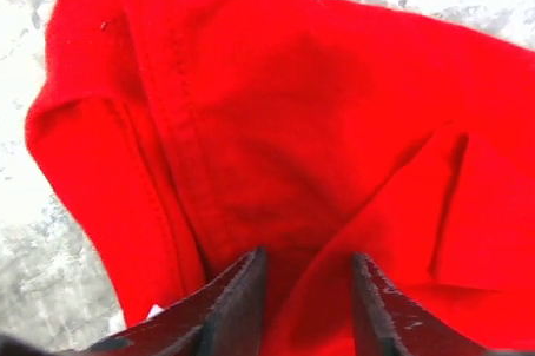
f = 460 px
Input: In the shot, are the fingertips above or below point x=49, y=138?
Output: below
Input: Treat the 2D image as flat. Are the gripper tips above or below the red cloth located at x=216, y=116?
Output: below
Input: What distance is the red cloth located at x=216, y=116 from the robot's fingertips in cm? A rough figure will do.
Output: ~5 cm
